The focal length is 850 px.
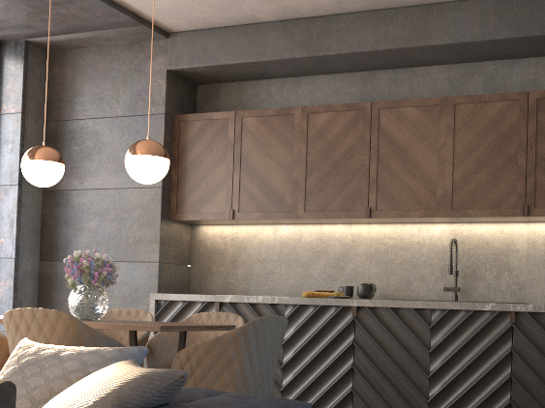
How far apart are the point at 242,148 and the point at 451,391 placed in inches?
98.6

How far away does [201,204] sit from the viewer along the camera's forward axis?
6.89 metres

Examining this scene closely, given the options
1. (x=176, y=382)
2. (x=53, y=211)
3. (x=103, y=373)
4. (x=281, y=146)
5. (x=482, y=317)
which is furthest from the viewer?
(x=53, y=211)

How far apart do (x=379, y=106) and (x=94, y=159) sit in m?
2.46

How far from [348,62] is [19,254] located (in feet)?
10.2

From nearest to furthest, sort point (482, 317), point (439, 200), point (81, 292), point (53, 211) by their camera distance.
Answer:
point (81, 292)
point (482, 317)
point (439, 200)
point (53, 211)

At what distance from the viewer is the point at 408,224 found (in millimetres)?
6501

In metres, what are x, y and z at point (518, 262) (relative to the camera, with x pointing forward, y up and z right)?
(6.12, -0.42, 1.78)

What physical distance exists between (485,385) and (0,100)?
4.55 meters

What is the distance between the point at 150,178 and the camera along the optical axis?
4.58 m

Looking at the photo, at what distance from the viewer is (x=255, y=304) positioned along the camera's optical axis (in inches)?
250

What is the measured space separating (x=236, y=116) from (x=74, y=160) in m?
1.50

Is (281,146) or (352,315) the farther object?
(281,146)

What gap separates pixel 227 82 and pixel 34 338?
3.95 meters

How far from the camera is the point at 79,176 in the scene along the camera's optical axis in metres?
7.26

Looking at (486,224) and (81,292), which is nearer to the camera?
(81,292)

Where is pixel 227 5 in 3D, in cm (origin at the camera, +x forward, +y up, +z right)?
(637, 143, -32)

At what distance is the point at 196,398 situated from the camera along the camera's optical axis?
2649mm

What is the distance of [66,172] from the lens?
7.33 metres

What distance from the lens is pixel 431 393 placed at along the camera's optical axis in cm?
570

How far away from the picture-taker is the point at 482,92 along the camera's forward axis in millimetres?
6394

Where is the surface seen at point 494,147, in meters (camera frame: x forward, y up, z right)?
(5.96, 0.39, 1.54)

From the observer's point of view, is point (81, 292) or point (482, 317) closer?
point (81, 292)
